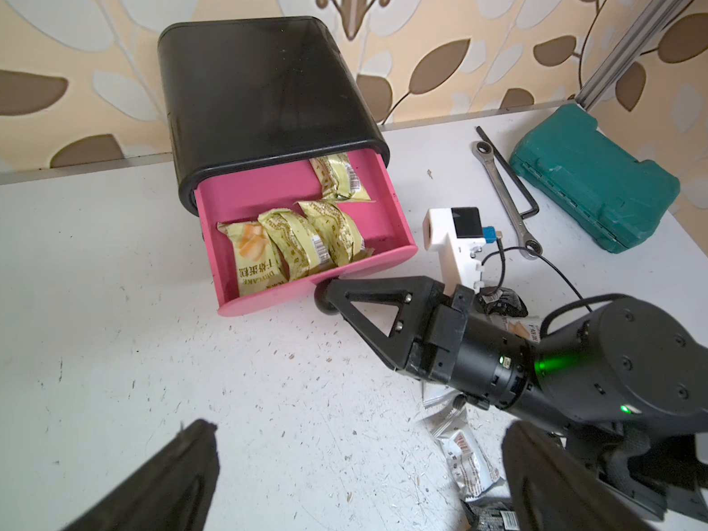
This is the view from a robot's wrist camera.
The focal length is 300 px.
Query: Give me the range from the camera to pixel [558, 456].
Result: About 74 mm.
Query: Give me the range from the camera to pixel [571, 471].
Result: About 70 mm.
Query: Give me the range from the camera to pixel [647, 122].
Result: About 603 mm.
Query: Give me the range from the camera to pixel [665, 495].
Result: About 183 mm.
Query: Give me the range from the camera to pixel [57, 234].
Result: About 400 mm.
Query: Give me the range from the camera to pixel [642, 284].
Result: About 466 mm.
